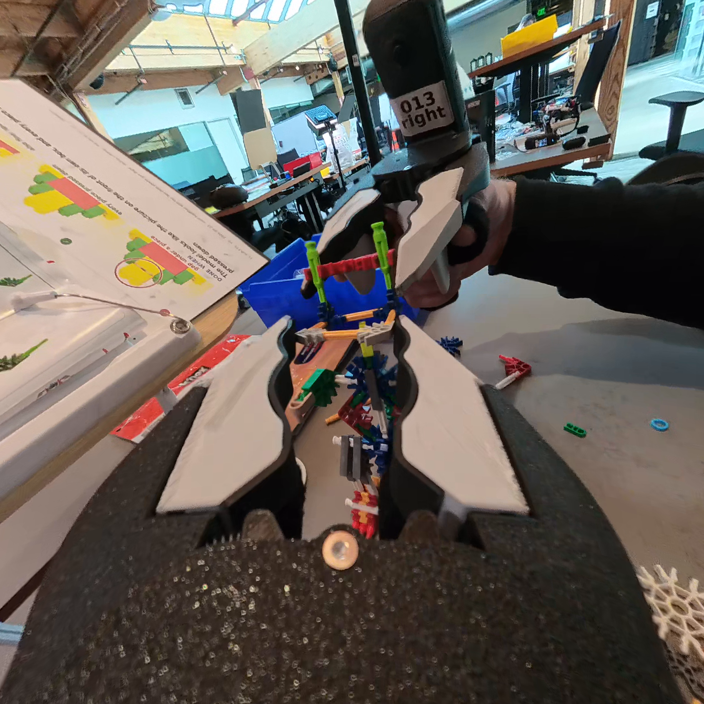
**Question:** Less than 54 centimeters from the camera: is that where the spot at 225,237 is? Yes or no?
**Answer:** Yes.

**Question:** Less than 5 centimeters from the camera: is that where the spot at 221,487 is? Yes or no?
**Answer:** No.

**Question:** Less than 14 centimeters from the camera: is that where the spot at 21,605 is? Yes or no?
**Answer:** No.

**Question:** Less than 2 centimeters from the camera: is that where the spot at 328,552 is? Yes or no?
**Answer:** No.

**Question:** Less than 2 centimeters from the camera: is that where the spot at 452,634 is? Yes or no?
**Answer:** No.

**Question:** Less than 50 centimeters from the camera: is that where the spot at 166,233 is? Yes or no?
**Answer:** Yes.

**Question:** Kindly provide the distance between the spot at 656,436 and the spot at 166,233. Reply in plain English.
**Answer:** The spot at 656,436 and the spot at 166,233 sit about 41.7 centimeters from each other.

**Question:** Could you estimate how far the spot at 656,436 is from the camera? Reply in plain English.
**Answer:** The scene depth at the spot at 656,436 is 23.5 centimeters.

